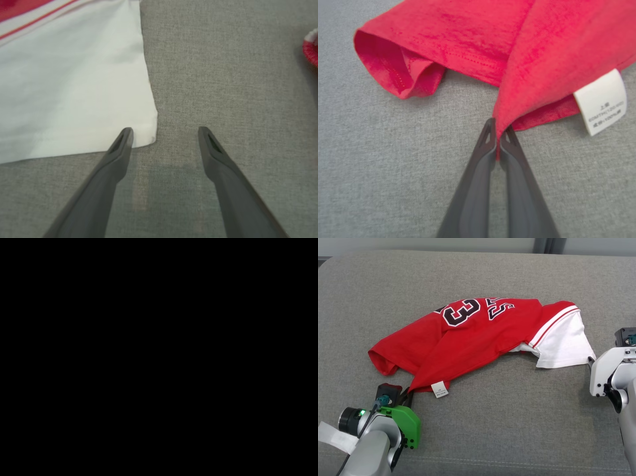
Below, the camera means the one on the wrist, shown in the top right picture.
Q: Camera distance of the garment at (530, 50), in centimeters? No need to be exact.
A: 10
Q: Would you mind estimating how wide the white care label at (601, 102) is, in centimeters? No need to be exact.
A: 3
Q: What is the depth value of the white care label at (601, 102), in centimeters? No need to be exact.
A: 9
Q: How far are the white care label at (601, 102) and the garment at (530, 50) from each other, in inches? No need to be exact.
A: 2
